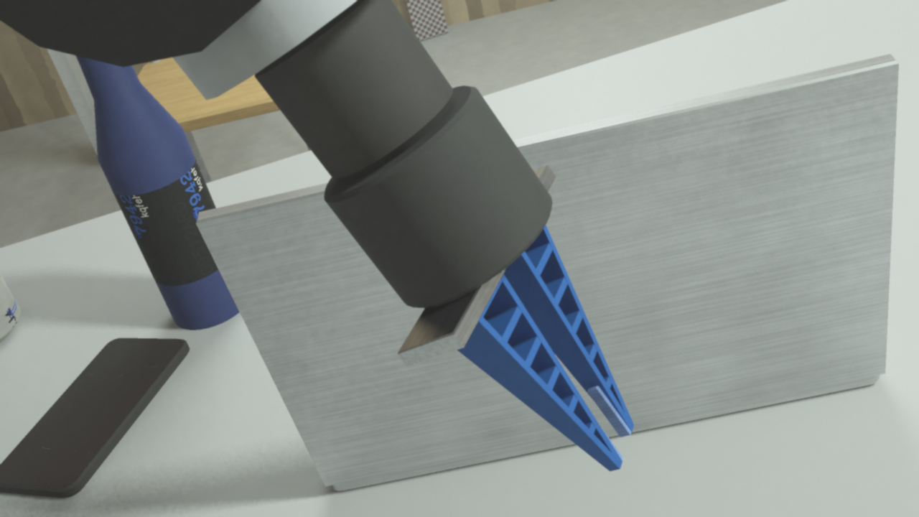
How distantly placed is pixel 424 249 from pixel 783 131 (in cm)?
20.5

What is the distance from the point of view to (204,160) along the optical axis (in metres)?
3.039

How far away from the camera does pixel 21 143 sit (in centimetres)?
351.6

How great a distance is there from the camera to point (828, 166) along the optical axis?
0.462 meters

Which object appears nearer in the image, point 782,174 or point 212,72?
point 212,72

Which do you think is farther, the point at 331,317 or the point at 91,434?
the point at 91,434

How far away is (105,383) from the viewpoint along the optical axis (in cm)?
71.3

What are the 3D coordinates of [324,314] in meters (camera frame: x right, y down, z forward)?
(-0.064, 0.026, 0.497)

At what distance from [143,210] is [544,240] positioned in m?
0.411

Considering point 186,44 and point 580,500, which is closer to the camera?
point 186,44

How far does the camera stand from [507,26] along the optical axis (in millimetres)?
3372

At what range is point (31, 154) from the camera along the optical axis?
340.7 centimetres

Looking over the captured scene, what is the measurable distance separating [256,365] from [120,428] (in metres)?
0.095

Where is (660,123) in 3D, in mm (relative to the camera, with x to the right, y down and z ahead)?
(85, -57, 442)

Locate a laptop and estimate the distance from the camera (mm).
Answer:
(658, 256), 488 mm

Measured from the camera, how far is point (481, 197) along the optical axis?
316 millimetres

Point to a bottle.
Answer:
[158,193]

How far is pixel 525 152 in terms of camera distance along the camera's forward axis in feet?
1.466

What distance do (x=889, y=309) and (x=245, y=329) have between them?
0.425 meters
